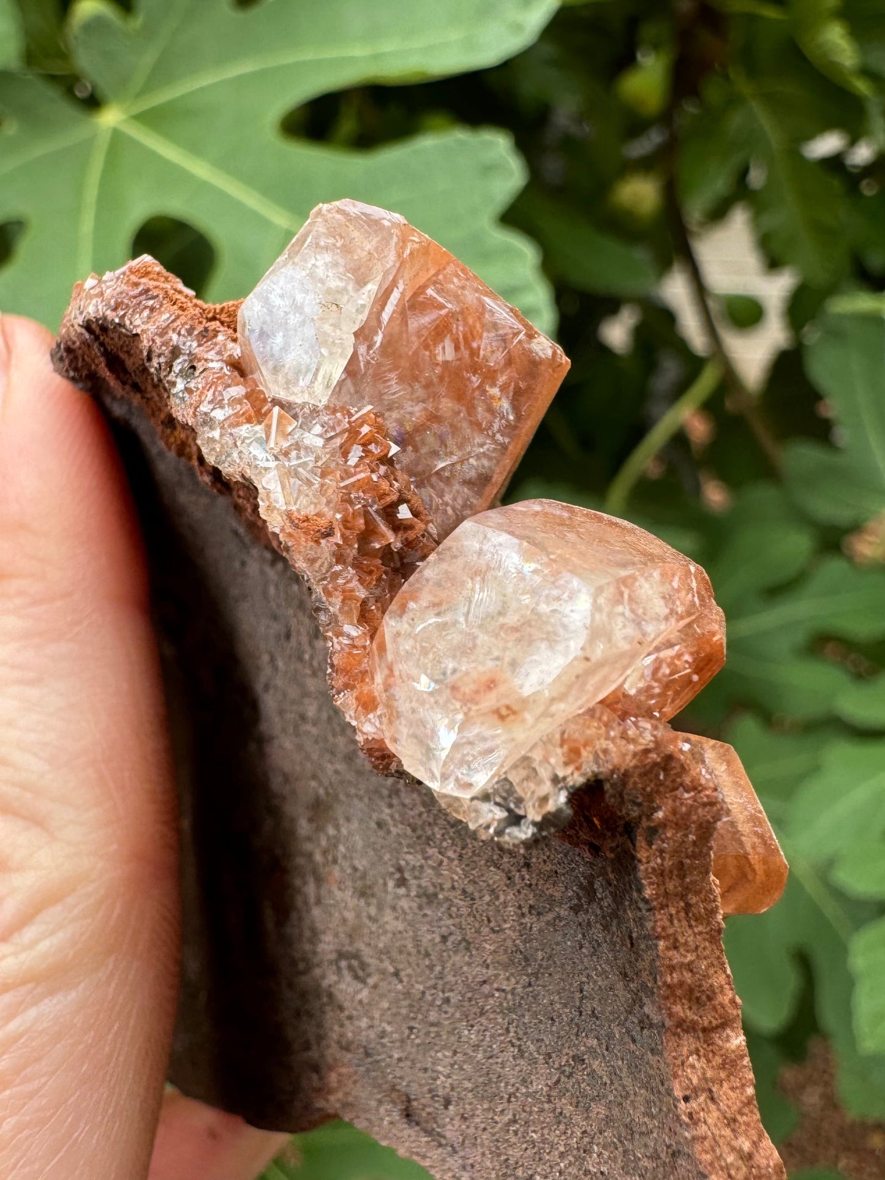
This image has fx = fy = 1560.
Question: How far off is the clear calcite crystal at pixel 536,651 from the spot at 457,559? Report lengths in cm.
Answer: ~1.1 cm

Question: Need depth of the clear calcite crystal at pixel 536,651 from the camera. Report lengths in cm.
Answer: ~11.3 cm

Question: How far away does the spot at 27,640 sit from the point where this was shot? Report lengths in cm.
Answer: ~15.4 cm

